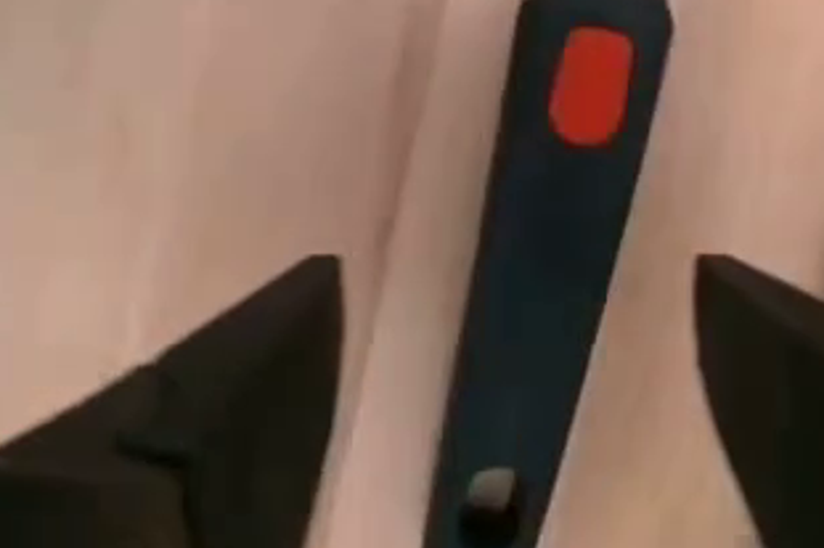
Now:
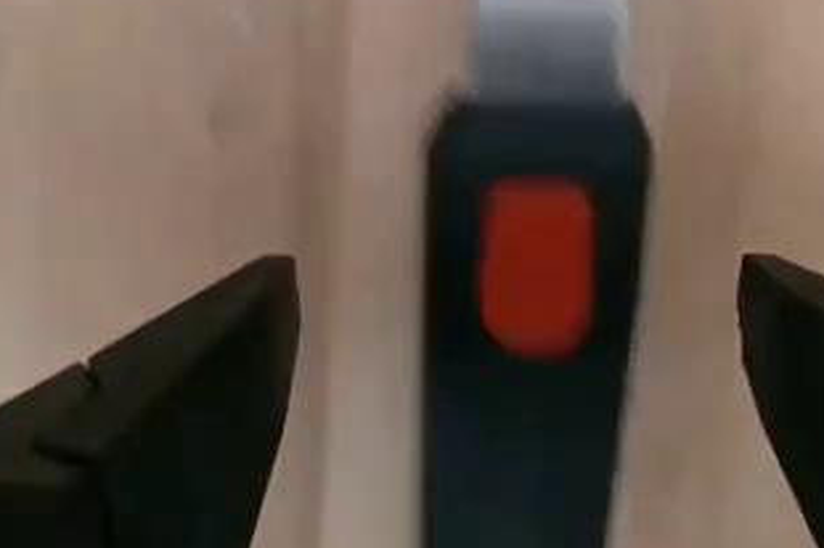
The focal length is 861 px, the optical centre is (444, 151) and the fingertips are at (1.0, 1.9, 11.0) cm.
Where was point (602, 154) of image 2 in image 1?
[639, 31]
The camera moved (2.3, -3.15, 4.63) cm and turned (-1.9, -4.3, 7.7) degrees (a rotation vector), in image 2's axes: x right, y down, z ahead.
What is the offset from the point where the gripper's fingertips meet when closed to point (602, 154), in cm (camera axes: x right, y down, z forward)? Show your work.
In image 1: (639, 31)
Lens distortion: small
With the camera's turn undone = (639, 31) rotated by (1.9, 4.3, -7.7) degrees = (689, -31)
Shift in y = -31 − 154 = -185 px
Pixels from centre = -31 − 151 = -182 px
Depth = (focal length × move down − pixels from centre × move ahead) / shift = (861 × (-3.15) − (-182) × 4.63) / (-185) = (-2712.15 − (-842.66)) / (-185) = -1869.49 / (-185) = 10.1 cm
Right of the camera = (x − centre x) × depth / focal length = (602 − 444) × 10.1 / 861 = 1.9 cm
Down from the camera = (y − centre y) × depth / focal length = (154 − 151) × 10.1 / 861 = 0.0 cm
Offset = (right, down, depth) − fingertips = (1.9, 0.0, 10.1) − (1.0, 1.9, 11.0) = (0.9, -1.9, -0.9) cm
Between the fingers? no
